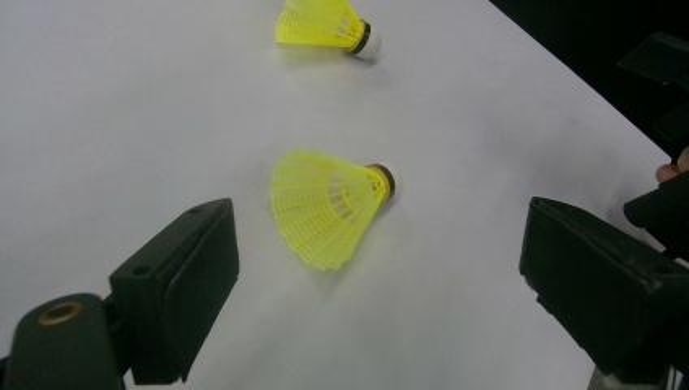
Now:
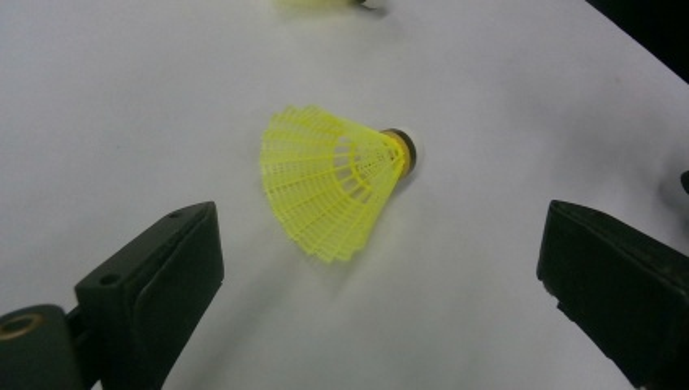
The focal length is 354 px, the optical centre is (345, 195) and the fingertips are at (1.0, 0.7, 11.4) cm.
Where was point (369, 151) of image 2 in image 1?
[356, 183]
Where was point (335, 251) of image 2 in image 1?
[328, 261]
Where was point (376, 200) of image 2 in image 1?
[361, 221]
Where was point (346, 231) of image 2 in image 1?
[337, 246]
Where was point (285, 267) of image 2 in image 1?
[286, 274]
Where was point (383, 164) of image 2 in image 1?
[367, 193]
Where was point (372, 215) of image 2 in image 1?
[358, 233]
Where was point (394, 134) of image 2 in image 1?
[376, 168]
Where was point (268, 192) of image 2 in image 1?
[275, 213]
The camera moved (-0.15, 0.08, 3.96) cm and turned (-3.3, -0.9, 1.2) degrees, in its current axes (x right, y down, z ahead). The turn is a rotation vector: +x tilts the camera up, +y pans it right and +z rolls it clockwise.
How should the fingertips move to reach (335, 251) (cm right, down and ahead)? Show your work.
Match in image 1: (328, 261)
Lens distortion: small, but the parallax is too slight for a reliable depth
Estimated depth ≈ 15.0 cm
Right of the camera = (x - centre x) × depth / focal length = (335 - 345) × 15.0 / 354 = -0.4 cm
Down from the camera = (y - centre y) × depth / focal length = (251 - 195) × 15.0 / 354 = 2.4 cm
Offset = (right, down, depth) - fingertips = (-0.4, 2.4, 15.0) - (1.0, 0.7, 11.4) = (-1.4, 1.7, 3.6) cm
Between the fingers? no
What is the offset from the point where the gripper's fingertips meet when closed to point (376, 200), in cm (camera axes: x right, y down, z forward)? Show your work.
Match in image 1: (361, 221)
Lens distortion: small
Corrected for the turn = (361, 221) rotated by (3.3, 0.9, -1.2) degrees = (367, 200)
Parallax in x = 367 - 376 = -9 px, too small to triangulate
Estimated depth ≈ 15.5 cm
Right of the camera = (x - centre x) × depth / focal length = (376 - 345) × 15.5 / 354 = 1.4 cm
Down from the camera = (y - centre y) × depth / focal length = (200 - 195) × 15.5 / 354 = 0.2 cm
Offset = (right, down, depth) - fingertips = (1.4, 0.2, 15.5) - (1.0, 0.7, 11.4) = (0.4, -0.5, 4.1) cm
Between the fingers? no
